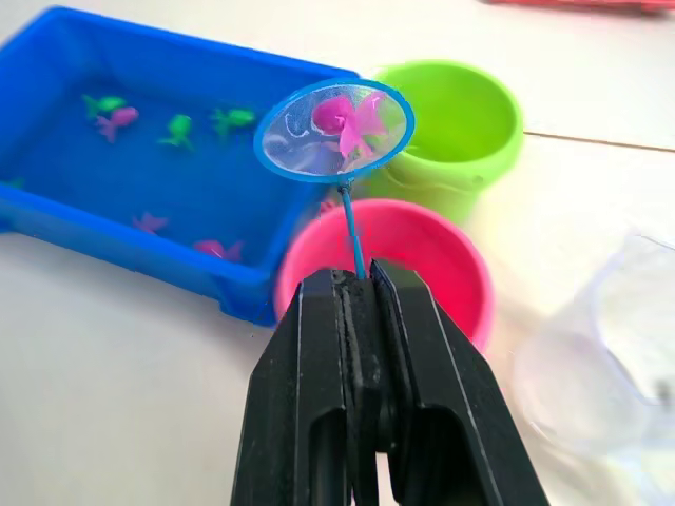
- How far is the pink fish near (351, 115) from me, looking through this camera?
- Around 20.0 cm.
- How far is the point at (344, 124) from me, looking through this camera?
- Around 19.9 cm.
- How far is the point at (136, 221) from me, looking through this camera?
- Around 31.8 cm.
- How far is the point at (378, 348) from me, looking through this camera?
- Around 6.7 cm.
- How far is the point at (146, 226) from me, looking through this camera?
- Around 31.6 cm.
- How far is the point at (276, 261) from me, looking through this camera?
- Around 23.6 cm.
